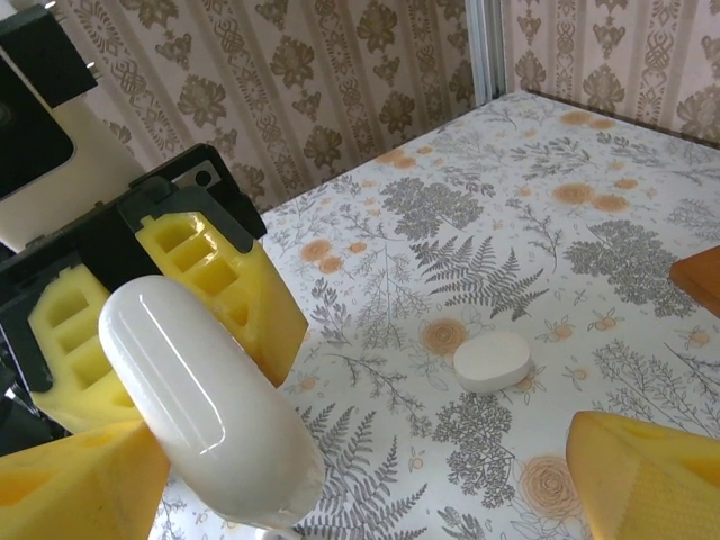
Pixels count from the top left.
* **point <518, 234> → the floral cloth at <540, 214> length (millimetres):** 41
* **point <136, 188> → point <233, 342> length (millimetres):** 85
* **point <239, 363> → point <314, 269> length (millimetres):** 435
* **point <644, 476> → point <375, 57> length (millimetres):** 716
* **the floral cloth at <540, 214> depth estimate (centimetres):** 48
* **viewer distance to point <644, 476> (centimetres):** 7
